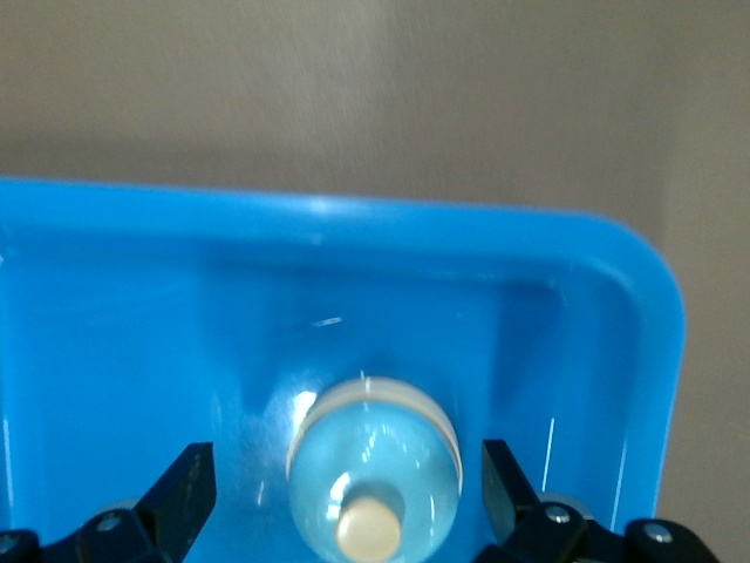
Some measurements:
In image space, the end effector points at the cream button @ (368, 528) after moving down.
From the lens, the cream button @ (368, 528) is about 13.7 cm away.
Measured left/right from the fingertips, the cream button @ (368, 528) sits 0.8 cm to the right.
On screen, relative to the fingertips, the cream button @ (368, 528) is lower.
